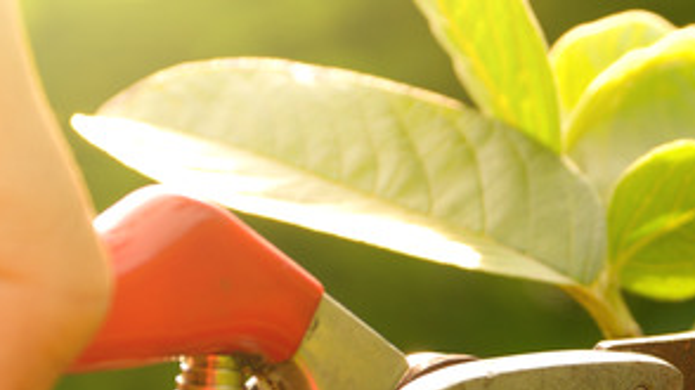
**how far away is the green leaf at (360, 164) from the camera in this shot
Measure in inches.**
11.5 in

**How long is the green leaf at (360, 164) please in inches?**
2.8 in

